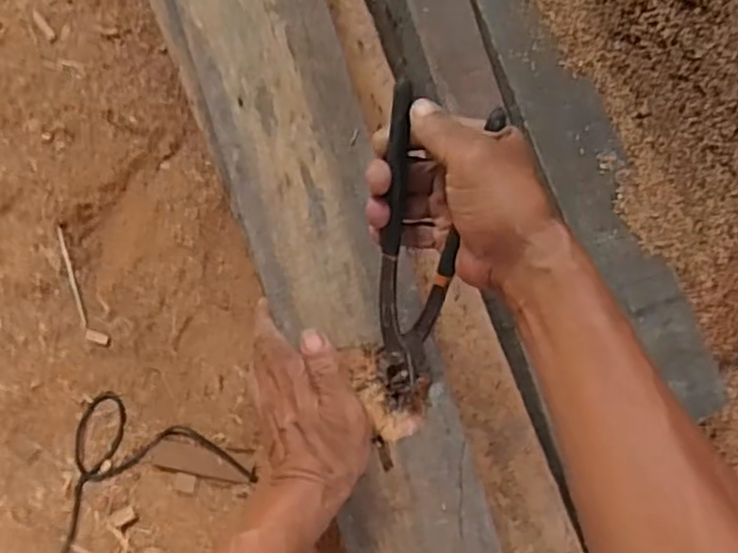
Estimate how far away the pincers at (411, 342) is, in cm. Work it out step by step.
Edge pixels: (495, 108), (408, 392)
Real size ≈ 20.0 cm
Apparent size = sqrt((495 - 408)^2 + (392 - 108)^2) = 297 px
Focal length ≈ 690 px
Distance = focal length * real size / apparent size = 690 * 20.0 / 297 = 46.5 cm
